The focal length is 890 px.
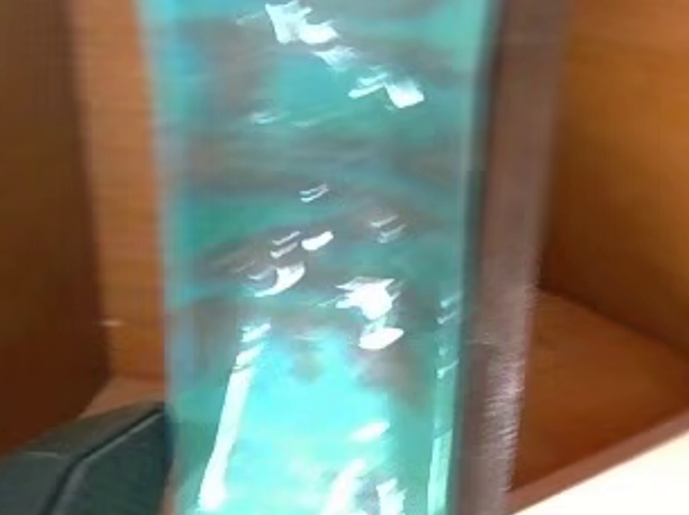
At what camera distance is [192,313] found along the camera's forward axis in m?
0.10

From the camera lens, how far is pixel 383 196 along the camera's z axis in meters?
0.09

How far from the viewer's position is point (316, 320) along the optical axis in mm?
96

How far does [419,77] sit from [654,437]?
193mm

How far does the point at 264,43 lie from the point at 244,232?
0.02 meters

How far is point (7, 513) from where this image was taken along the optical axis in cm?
7.1

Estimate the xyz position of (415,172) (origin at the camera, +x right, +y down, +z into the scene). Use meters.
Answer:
(0.007, -0.009, 0.092)

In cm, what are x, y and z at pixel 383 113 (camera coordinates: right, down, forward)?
(0.4, -1.4, 9.1)

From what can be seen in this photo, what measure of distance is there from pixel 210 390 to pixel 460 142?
0.04m

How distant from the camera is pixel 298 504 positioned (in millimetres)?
99

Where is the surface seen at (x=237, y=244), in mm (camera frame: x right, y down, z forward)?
(-11, -1, 96)

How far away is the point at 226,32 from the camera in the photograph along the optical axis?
9.2cm

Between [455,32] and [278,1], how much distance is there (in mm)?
18

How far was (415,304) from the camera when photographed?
9.5cm

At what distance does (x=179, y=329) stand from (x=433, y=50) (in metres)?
0.04

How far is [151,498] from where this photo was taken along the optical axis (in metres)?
0.10

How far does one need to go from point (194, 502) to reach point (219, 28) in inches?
2.08

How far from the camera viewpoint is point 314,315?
96mm
